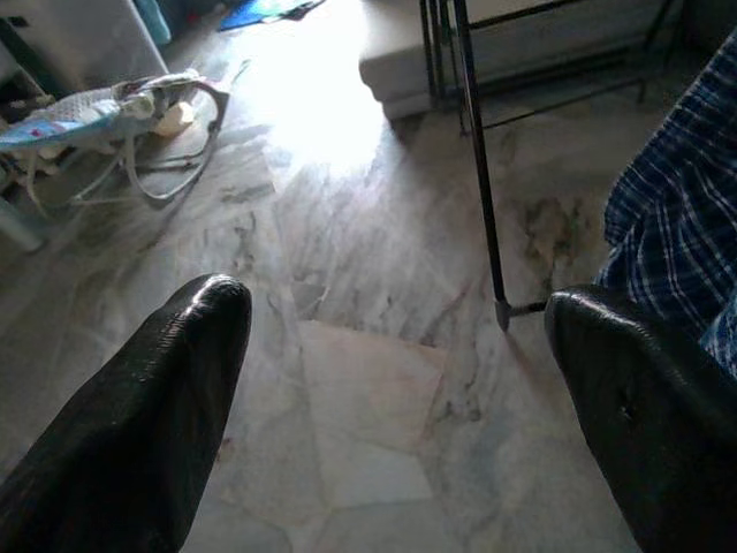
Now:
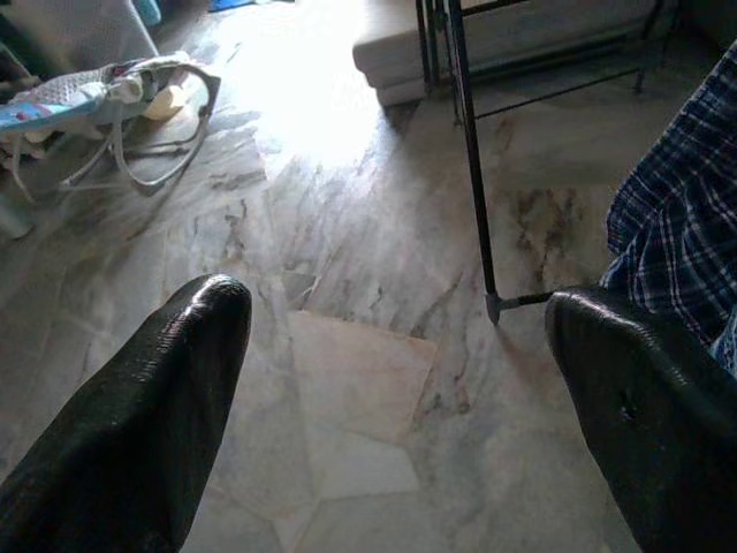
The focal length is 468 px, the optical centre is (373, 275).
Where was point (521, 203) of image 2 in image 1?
[528, 212]
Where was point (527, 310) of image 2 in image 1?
[536, 317]
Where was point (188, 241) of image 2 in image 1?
[198, 253]
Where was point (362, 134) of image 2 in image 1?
[369, 146]
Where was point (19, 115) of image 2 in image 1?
[34, 132]
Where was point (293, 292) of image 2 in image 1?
[302, 302]
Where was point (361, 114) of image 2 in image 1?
[367, 127]
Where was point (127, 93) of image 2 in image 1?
[139, 110]
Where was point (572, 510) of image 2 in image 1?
[587, 517]
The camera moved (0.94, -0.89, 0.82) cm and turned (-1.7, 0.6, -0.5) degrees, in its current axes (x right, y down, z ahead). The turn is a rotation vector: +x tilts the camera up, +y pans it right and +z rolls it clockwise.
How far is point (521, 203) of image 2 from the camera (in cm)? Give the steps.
In image 1: (528, 212)
Lens distortion: small
Corrected for the turn = (528, 212) rotated by (1.7, -0.6, 0.5) degrees = (524, 199)
Parallax in y = 199 − 203 = -4 px, too small to triangulate
Depth ≈ 100.3 cm
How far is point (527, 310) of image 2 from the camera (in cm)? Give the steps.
In image 1: (536, 317)
Lens distortion: small
Corrected for the turn = (536, 317) rotated by (1.7, -0.6, 0.5) degrees = (530, 304)
Parallax in y = 304 − 310 = -6 px, too small to triangulate
Depth ≈ 83.7 cm
